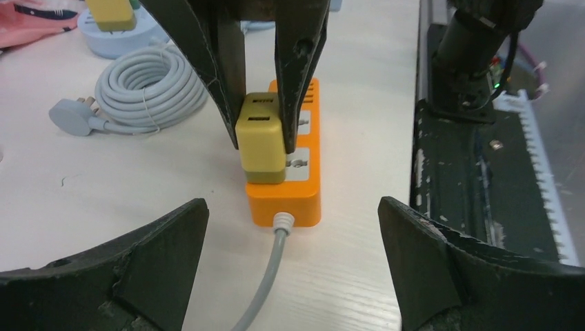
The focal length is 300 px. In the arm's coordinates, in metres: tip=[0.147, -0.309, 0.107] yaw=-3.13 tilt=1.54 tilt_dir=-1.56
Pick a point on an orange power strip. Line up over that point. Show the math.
Orange power strip: at (291, 196)
Going straight down, the gripper lands at: (295, 270)
Offset right in the image ~ -0.002 m
Offset up in the image ~ 0.020 m
Image right, in the arm's axes = (cos(yaw), sin(yaw)) = (cos(-3.13), sin(-3.13)) = (-1.000, -0.012)
Image up, in the arm's axes = (-sin(yaw), cos(yaw)) = (0.012, -1.000)
Move = offset right * image right + offset up * image up = -0.002 * (-1.000, -0.012) + 0.020 * (0.012, -1.000) = (0.002, -0.020) m
Target = tip + move = (0.147, -0.309) + (0.002, -0.020) = (0.149, -0.329) m
Distance to move = sqrt(0.002**2 + (-0.020)**2) = 0.02010 m
Lined up to begin with (within 0.02 m)? 0.02010 >= 0.02, so no
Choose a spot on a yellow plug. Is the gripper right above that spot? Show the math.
Yellow plug: at (259, 125)
Going straight down, the gripper lands at: (295, 270)
Offset right in the image ~ -0.019 m
Offset up in the image ~ 0.040 m
Image right, in the arm's axes = (cos(yaw), sin(yaw)) = (cos(-3.13), sin(-3.13)) = (-1.000, -0.012)
Image up, in the arm's axes = (-sin(yaw), cos(yaw)) = (0.012, -1.000)
Move = offset right * image right + offset up * image up = -0.019 * (-1.000, -0.012) + 0.040 * (0.012, -1.000) = (0.019, -0.040) m
Target = tip + move = (0.147, -0.309) + (0.019, -0.040) = (0.166, -0.349) m
Distance to move = sqrt(0.019**2 + (-0.040)**2) = 0.044 m
Lined up (within 0.02 m)? 0.044 >= 0.02, so no
